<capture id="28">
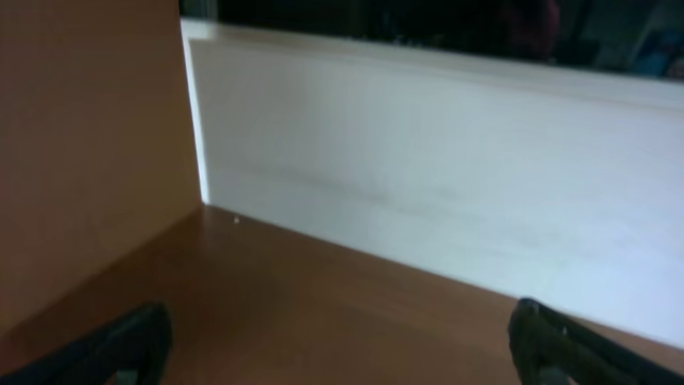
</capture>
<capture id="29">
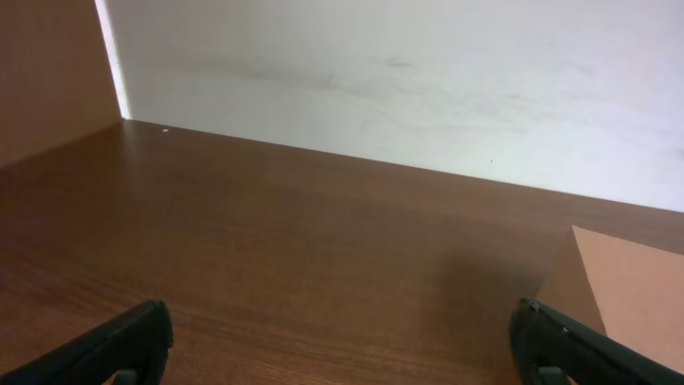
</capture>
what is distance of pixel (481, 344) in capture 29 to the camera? about 30 centimeters
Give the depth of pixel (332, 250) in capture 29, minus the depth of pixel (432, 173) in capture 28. -20 centimeters
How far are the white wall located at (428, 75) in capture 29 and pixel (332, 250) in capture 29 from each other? about 33 centimeters
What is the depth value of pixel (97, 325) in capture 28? about 50 centimeters
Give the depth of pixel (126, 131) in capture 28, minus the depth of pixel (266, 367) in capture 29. 32 centimeters
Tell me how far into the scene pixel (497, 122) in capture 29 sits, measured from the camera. about 56 centimeters
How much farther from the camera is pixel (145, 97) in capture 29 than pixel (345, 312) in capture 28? 11 centimeters
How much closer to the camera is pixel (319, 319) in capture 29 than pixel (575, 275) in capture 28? 27 centimeters
